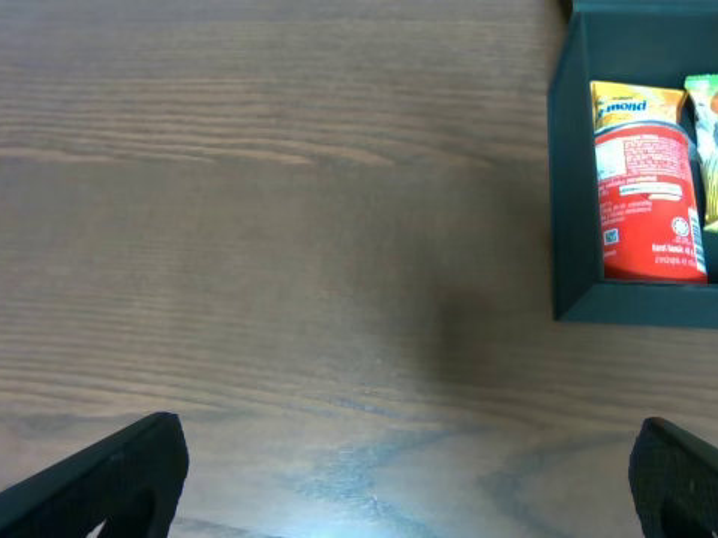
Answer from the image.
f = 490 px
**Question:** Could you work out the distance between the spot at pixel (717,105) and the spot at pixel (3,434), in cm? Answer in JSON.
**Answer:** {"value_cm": 51.6}

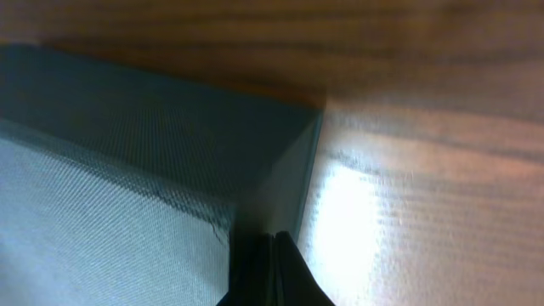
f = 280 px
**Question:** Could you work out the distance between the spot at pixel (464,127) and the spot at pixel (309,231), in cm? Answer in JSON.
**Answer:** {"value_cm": 9.3}

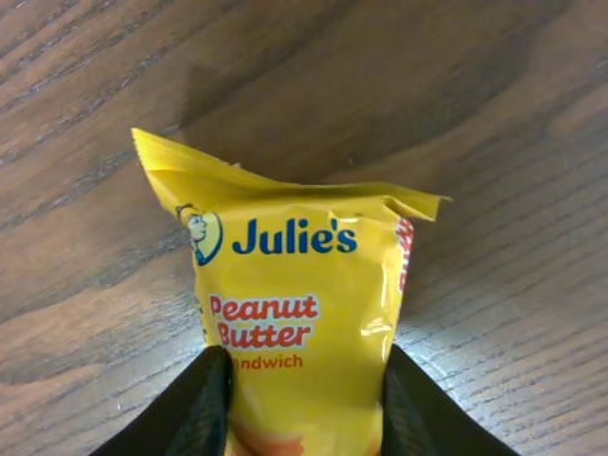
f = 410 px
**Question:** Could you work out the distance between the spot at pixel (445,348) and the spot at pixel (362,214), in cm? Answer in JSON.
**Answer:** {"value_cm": 5.0}

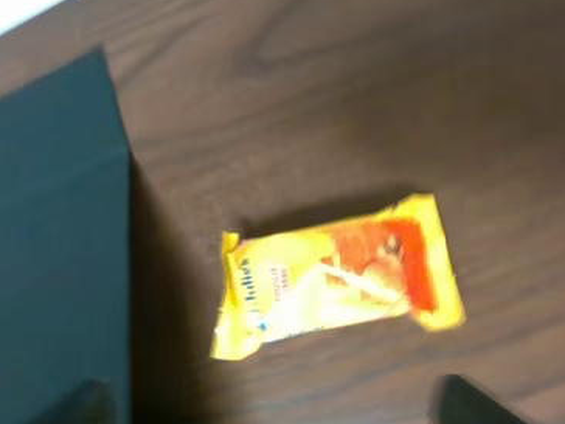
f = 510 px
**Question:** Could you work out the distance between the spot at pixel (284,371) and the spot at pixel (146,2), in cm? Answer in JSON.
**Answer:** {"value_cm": 25.2}

